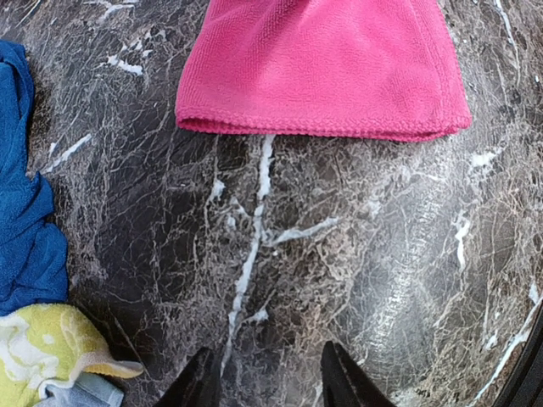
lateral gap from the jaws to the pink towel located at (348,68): Right by 40 millimetres
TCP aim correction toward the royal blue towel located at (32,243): Left by 158 millimetres and up by 1 millimetre
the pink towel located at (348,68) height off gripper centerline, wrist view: Up by 97 millimetres
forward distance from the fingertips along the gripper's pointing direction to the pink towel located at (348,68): 90 millimetres
